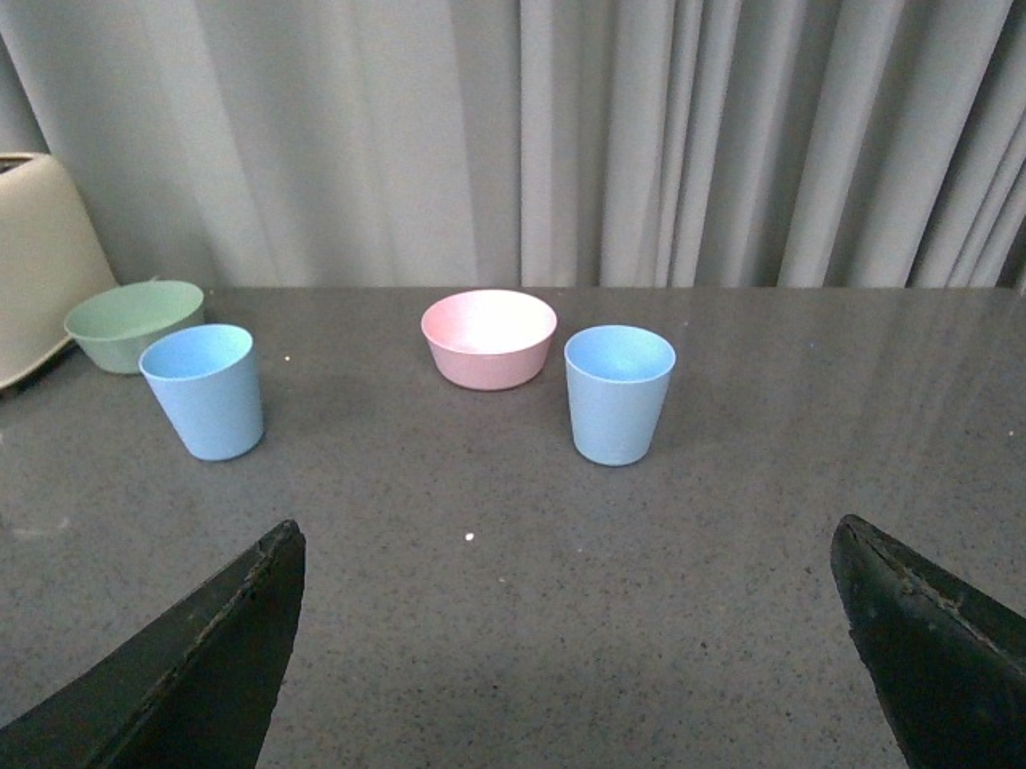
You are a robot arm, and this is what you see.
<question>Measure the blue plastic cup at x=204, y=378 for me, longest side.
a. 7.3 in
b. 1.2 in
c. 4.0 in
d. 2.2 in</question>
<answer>c</answer>
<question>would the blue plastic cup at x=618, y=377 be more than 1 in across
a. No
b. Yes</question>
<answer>b</answer>
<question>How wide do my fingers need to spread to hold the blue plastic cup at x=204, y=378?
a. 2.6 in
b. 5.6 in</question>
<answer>a</answer>
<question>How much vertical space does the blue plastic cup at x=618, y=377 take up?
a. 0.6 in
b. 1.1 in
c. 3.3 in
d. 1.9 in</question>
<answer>c</answer>
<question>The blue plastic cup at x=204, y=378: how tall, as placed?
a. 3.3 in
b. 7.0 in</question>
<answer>a</answer>
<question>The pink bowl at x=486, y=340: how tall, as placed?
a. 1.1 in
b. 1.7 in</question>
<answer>b</answer>
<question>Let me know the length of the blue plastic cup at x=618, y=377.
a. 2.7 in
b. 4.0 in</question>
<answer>b</answer>
